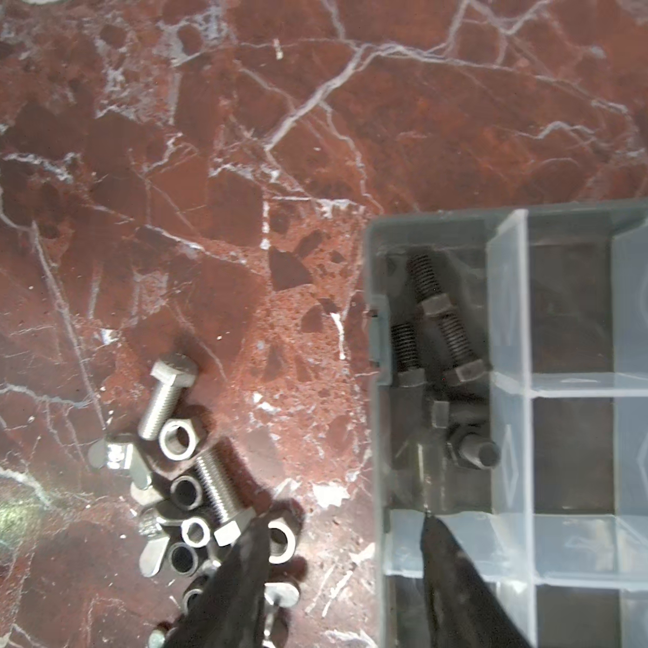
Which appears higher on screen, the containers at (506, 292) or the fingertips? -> The containers at (506, 292).
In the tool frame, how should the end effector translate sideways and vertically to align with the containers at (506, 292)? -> Right 8.0 centimeters, up 2.3 centimeters.
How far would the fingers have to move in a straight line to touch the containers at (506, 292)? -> 12.9 centimeters.
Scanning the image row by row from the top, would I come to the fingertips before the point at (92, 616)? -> Yes.
